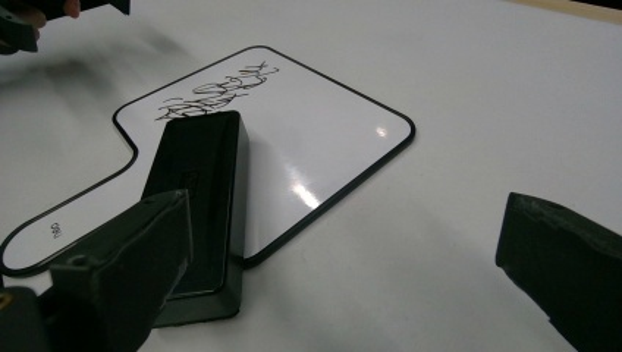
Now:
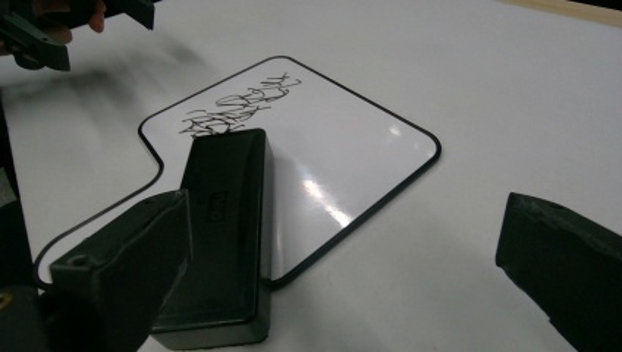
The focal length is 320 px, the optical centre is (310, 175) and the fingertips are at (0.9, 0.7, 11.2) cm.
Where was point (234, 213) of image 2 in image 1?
[204, 190]
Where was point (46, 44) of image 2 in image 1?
[10, 22]
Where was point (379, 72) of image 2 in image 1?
[357, 60]
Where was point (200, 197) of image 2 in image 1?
[172, 176]
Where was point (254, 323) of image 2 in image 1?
[222, 294]
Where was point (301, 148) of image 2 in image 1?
[277, 133]
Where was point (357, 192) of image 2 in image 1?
[331, 173]
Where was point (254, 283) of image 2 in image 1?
[223, 256]
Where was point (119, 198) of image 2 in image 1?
[92, 184]
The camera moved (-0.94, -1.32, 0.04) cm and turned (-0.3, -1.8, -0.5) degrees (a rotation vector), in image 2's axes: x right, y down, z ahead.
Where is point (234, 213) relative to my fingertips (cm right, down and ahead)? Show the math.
Match in image 1: (204, 190)
Lens distortion: small
Corrected for the turn = (204, 190) rotated by (0.3, 1.8, 0.5) degrees = (215, 187)
Disparity in y = 187 - 213 = -26 px
Pixels from centre = 187 - 175 = 12 px
Depth = (focal length * move down - pixels from centre * move ahead) / disparity = (320 * (-1.32) - 12 * 0.04) / (-26) = (-422.4 - 0.48) / (-26) = -422.88 / (-26) = 16.3 cm
Right of the camera = (x - centre x) * depth / focal length = (234 - 310) * 16.3 / 320 = -3.9 cm
Down from the camera = (y - centre y) * depth / focal length = (213 - 175) * 16.3 / 320 = 1.9 cm
From the fingertips = (right, down, depth) - fingertips = (-3.9, 1.9, 16.3) - (0.9, 0.7, 11.2) = (-4.8, 1.2, 5.1) cm
Would closing now pinch that exact spot? no
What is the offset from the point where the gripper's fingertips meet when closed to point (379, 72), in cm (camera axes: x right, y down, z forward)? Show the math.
Match in image 1: (357, 60)
Lens distortion: small
Corrected for the turn = (357, 60) rotated by (0.3, 1.8, 0.5) degrees = (368, 58)
Disparity in y = 58 - 72 = -14 px
Pixels from centre = 58 - 175 = -117 px
Depth = (focal length * move down - pixels from centre * move ahead) / disparity = (320 * (-1.32) - (-117) * 0.04) / (-14) = (-422.4 - (-4.68)) / (-14) = -417.72 / (-14) = 29.8 cm
Right of the camera = (x - centre x) * depth / focal length = (379 - 310) * 29.8 / 320 = 6.4 cm
Down from the camera = (y - centre y) * depth / focal length = (72 - 175) * 29.8 / 320 = -9.6 cm
From the fingertips = (right, down, depth) - fingertips = (6.4, -9.6, 29.8) - (0.9, 0.7, 11.2) = (5.5, -10.3, 18.6) cm
Would closing now pinch that exact spot? no
